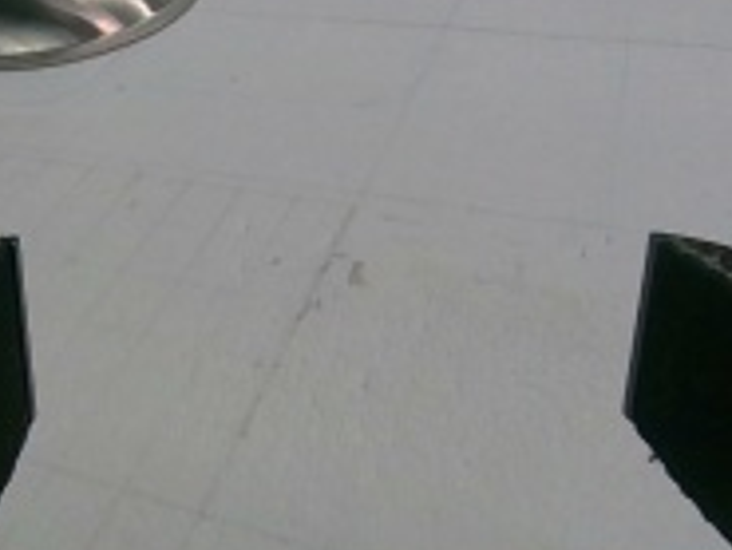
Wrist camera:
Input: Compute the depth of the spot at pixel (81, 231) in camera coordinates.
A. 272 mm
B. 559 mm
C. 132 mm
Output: A. 272 mm
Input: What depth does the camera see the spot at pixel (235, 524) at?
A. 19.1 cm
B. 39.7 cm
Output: A. 19.1 cm
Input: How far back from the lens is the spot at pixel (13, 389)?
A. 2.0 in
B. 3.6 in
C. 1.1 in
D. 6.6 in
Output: B. 3.6 in
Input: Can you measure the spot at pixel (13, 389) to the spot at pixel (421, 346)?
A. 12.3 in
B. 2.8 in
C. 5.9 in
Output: C. 5.9 in
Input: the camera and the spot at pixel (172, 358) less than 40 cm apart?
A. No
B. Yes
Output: B. Yes
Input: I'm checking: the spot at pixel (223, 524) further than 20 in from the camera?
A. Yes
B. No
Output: B. No
